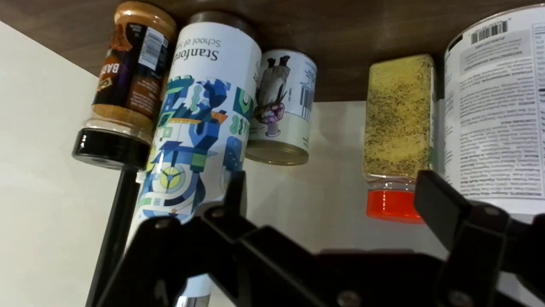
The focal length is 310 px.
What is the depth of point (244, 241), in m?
0.092
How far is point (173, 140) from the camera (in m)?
0.230
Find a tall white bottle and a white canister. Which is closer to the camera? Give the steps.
Tall white bottle: pixel (204, 97), depth ≈ 23.9 cm
White canister: pixel (496, 106), depth ≈ 20.5 cm
Depths: 20.5 < 23.9
Answer: white canister
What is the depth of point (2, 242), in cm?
70.3
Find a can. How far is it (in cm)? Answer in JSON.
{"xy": [290, 102], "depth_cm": 29.3}
